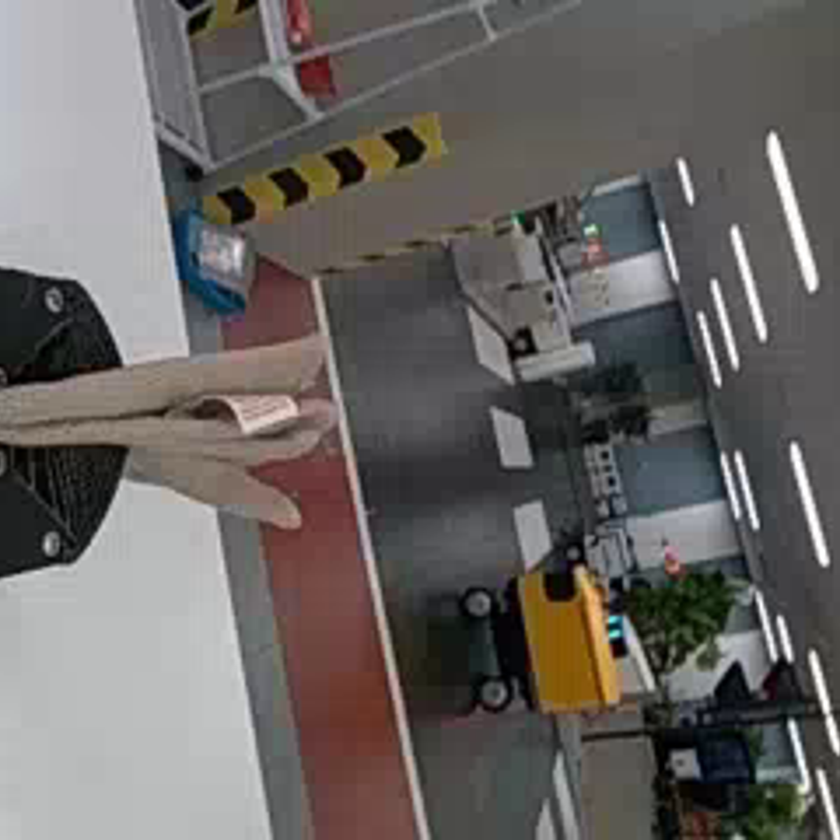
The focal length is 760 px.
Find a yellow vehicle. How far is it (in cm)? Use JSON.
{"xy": [547, 617], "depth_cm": 404.8}
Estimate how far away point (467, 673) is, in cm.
429.8
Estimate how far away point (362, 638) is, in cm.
313.8
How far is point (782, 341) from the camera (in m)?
7.40
